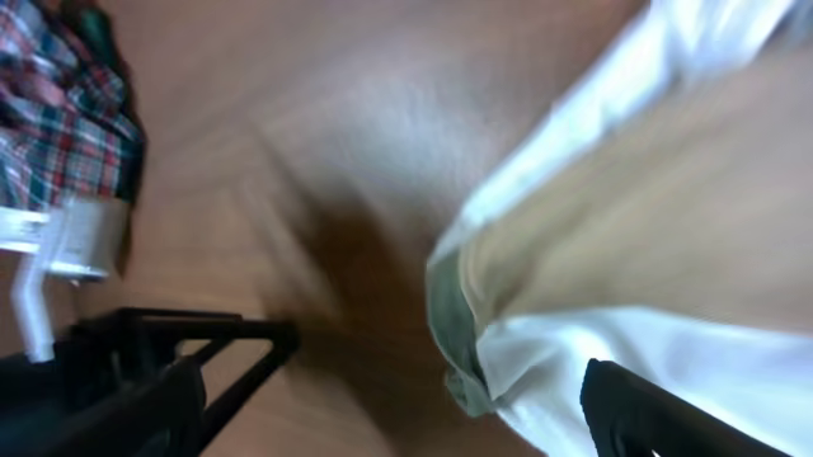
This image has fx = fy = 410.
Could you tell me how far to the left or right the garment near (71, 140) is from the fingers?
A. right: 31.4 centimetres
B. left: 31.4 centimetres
B
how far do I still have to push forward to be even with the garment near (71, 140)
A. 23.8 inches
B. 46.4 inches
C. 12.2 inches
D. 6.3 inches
C
